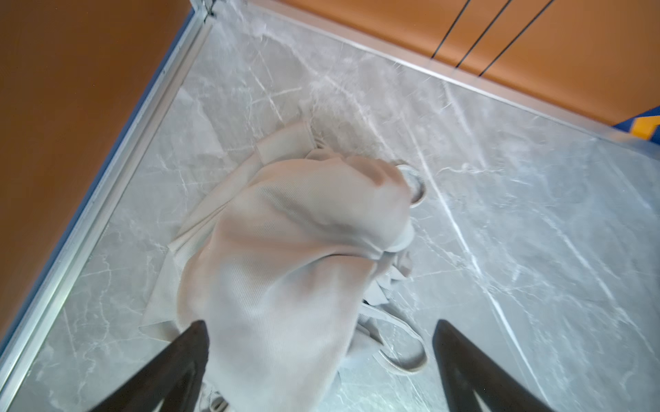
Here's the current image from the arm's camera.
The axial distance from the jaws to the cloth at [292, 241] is 7.1 cm.
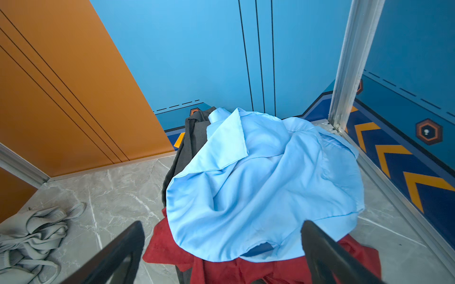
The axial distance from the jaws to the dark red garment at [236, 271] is 8.1 cm.
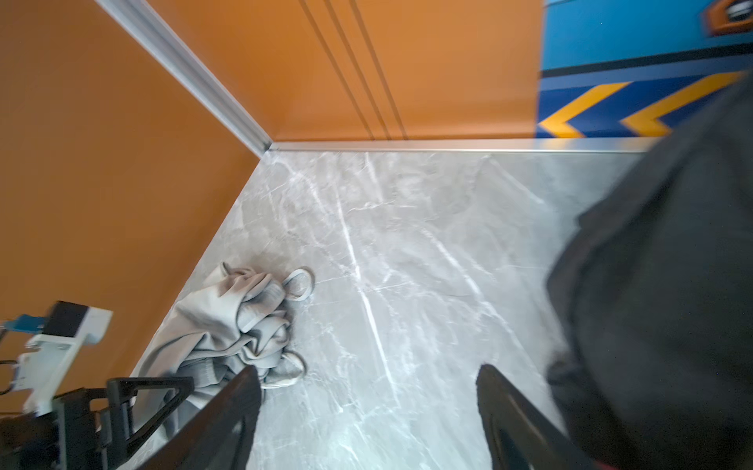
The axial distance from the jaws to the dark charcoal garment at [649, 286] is 7.6 cm.
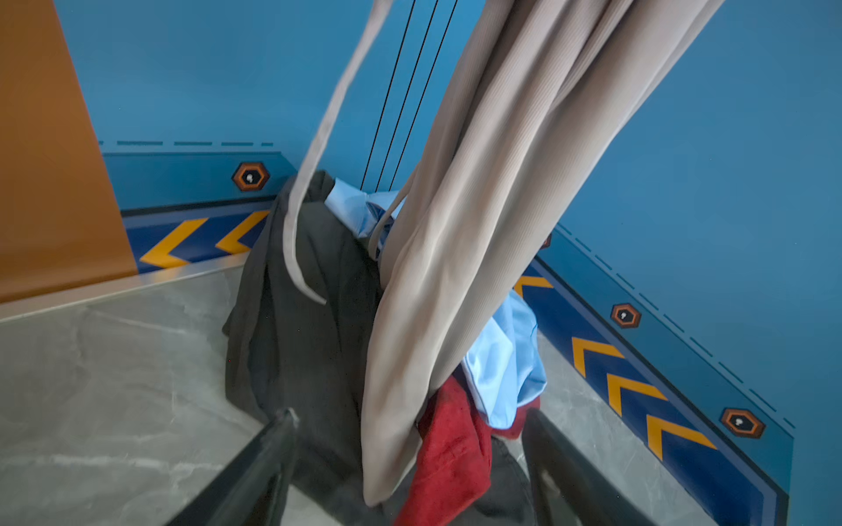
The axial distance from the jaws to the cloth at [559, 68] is 7.1 cm.
